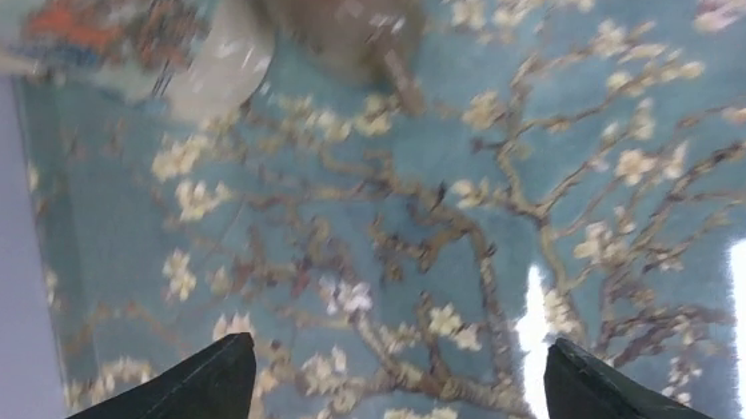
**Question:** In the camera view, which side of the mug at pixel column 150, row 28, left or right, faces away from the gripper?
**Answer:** left

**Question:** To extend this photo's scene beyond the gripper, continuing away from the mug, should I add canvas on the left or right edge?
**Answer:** right

